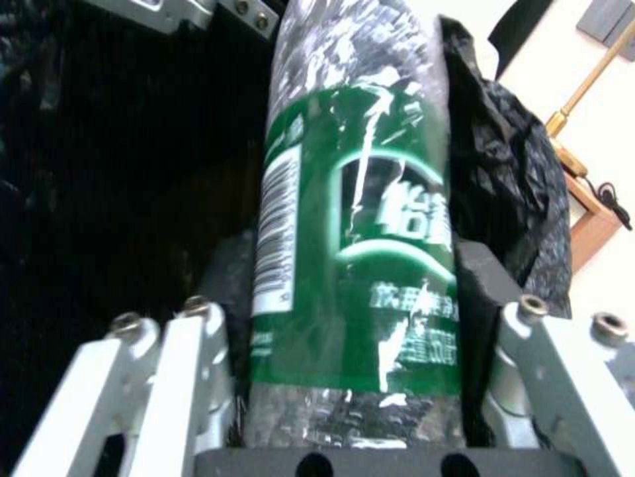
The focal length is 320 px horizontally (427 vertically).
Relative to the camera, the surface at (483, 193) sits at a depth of 6.4 inches.
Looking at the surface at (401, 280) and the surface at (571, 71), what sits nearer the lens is the surface at (401, 280).
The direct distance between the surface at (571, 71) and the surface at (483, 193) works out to 44.0 inches.
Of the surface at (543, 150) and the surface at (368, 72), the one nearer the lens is the surface at (368, 72).
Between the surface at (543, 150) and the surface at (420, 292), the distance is 4.0 inches.
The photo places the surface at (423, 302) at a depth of 3.8 inches.
